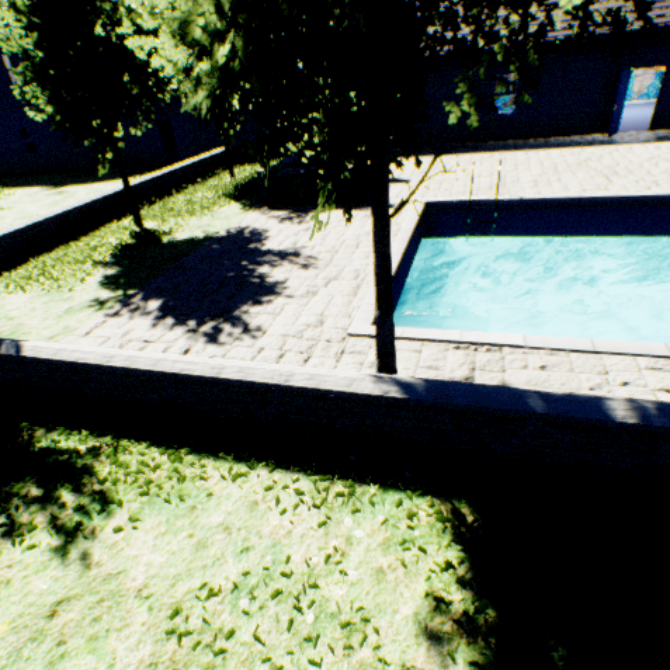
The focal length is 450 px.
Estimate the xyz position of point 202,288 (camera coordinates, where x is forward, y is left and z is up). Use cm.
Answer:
(921, 274, 93)

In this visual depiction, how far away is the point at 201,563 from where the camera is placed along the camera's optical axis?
373 centimetres

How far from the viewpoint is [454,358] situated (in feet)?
20.5

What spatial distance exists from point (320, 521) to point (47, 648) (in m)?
2.35

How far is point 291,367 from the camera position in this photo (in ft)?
15.9

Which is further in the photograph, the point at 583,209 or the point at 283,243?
the point at 583,209

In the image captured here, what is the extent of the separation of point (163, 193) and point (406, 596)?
17929 mm

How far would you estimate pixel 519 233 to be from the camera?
43.3ft

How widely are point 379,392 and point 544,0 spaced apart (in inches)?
135

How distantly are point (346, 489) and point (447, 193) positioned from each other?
38.6 feet

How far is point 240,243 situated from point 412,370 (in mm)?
7088

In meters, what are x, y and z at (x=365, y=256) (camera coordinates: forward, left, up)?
(10.03, -0.64, 1.68)

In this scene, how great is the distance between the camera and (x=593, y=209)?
12.4 metres

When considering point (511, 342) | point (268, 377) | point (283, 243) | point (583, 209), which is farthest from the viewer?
point (583, 209)

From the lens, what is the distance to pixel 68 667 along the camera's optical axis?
3033 mm

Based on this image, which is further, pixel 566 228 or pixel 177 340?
pixel 566 228

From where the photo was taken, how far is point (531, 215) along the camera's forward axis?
1287cm

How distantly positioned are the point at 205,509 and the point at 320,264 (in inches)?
256

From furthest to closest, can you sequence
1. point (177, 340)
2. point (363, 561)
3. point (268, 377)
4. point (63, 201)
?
point (63, 201) > point (177, 340) > point (268, 377) > point (363, 561)

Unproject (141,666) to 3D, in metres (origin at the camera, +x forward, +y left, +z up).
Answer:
(3.02, 1.42, -2.43)

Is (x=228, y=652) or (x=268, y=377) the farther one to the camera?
(x=268, y=377)

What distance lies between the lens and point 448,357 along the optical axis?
20.7ft

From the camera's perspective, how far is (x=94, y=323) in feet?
26.8
